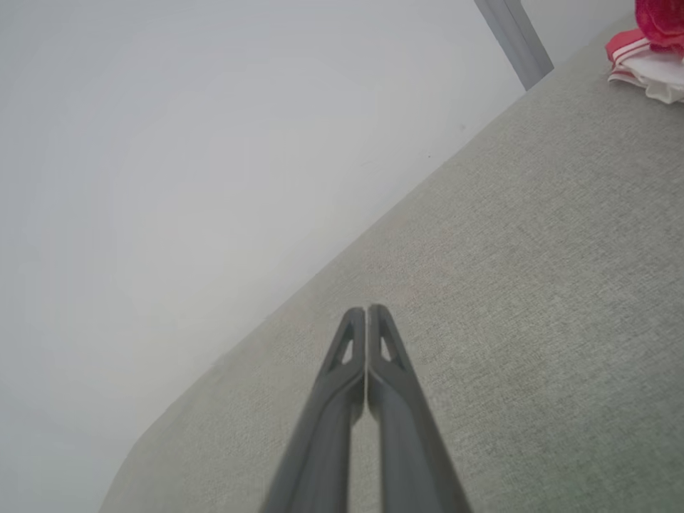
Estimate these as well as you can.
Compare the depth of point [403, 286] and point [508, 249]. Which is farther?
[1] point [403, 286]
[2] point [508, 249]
1
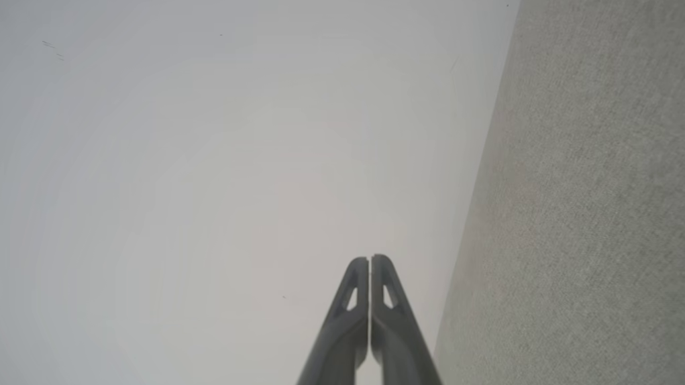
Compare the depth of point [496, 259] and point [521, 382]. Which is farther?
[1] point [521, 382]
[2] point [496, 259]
2
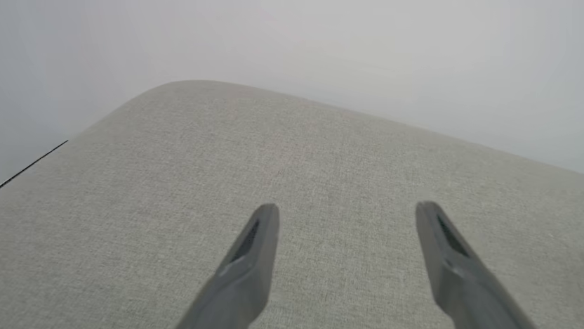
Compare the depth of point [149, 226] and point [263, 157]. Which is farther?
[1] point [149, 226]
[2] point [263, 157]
2
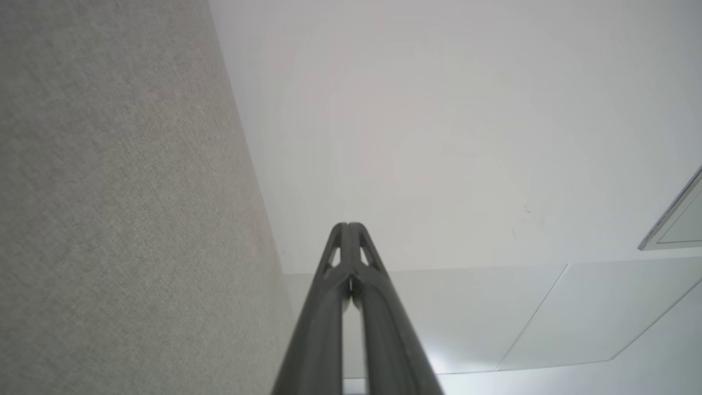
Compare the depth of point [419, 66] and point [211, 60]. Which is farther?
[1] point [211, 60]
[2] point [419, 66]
2
